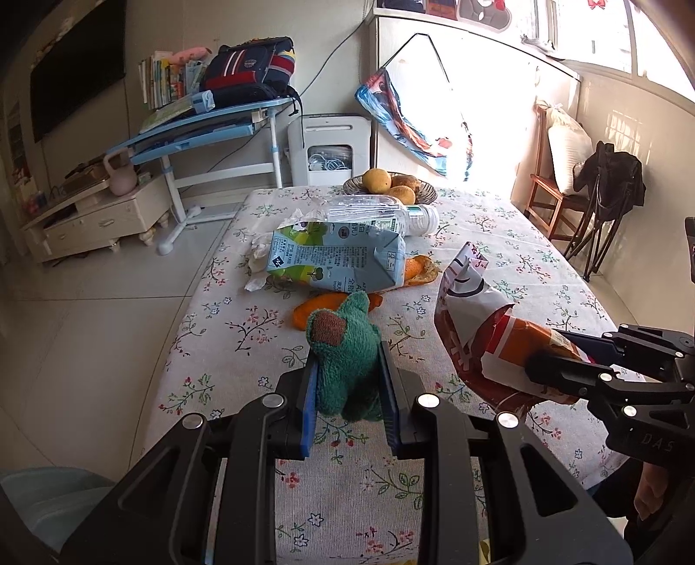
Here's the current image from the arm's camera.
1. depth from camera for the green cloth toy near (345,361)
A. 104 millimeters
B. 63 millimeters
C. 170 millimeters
A. 104 millimeters
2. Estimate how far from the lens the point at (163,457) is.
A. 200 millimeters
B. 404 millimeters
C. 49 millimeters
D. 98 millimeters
C. 49 millimeters
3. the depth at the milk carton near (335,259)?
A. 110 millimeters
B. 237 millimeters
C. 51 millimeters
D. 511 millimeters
B. 237 millimeters
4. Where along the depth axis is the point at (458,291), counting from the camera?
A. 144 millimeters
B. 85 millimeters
A. 144 millimeters
